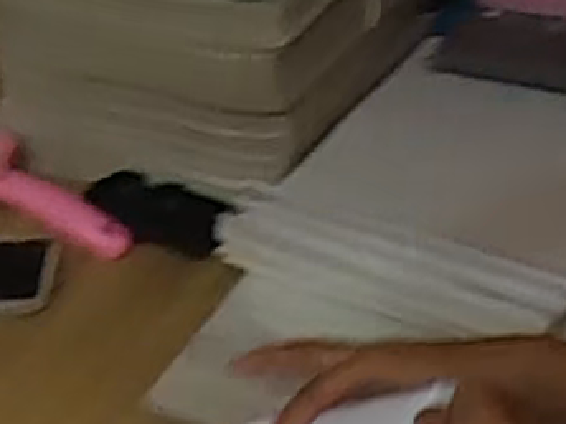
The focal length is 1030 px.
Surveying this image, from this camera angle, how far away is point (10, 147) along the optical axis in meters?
0.808

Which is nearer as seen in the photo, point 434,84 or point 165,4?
point 165,4

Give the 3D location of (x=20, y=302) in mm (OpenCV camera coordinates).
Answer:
(-174, 61, 674)

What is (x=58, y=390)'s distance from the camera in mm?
625

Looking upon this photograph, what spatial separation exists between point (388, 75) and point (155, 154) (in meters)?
0.216

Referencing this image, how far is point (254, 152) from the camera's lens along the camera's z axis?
736mm

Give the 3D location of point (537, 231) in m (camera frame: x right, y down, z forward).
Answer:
(0.219, 0.016, 0.924)

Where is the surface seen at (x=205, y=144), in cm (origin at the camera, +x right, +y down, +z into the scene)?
(-5.7, -4.9, 74.5)

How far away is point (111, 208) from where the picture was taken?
2.466 feet

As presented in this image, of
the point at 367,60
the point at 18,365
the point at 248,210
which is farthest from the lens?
the point at 367,60

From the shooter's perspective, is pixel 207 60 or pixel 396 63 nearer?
pixel 207 60

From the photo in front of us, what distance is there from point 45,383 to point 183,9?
0.266 meters

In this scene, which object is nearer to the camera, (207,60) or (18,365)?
(18,365)

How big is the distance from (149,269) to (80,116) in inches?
5.63

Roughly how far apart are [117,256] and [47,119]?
0.140 m

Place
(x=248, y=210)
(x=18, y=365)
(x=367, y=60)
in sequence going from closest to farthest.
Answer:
1. (x=18, y=365)
2. (x=248, y=210)
3. (x=367, y=60)

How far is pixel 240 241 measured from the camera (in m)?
0.692

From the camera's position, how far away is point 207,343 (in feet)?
2.034

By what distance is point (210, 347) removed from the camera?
61.4 cm

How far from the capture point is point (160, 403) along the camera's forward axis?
0.602 m

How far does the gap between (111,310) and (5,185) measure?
0.128 m

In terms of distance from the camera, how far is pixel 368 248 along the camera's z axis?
25.79 inches

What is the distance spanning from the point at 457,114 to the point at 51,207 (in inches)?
13.27
